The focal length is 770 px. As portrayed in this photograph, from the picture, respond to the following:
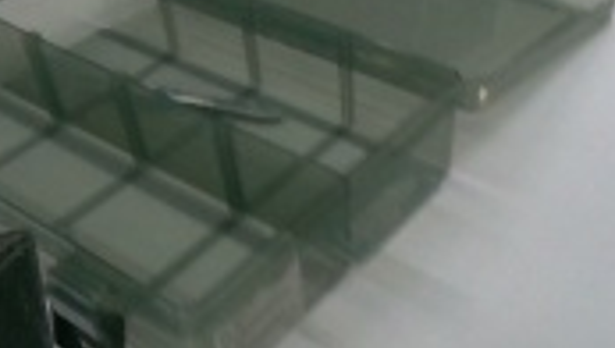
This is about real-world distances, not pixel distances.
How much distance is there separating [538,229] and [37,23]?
0.238 metres

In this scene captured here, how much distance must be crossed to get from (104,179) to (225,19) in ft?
0.270

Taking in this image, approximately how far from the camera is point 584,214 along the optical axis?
0.262 metres

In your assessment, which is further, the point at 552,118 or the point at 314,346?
the point at 552,118

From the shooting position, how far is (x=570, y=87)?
0.321 m

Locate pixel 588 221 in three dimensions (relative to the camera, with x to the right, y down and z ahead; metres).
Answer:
(0.097, 0.016, 0.258)

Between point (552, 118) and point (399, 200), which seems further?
point (552, 118)

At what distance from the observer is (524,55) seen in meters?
0.325

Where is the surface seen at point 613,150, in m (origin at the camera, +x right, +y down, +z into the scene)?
(0.116, -0.009, 0.287)

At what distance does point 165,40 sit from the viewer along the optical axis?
0.368m

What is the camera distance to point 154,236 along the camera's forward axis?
0.268 m

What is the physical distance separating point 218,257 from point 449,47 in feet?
0.484

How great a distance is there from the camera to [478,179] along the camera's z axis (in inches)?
11.05

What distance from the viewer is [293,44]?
0.306 metres

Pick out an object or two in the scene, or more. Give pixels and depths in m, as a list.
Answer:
- box (122, 154): 0.304 m

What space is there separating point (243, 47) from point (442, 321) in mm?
152

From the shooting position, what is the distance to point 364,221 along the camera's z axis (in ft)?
0.789

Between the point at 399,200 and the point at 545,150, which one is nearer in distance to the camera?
the point at 399,200
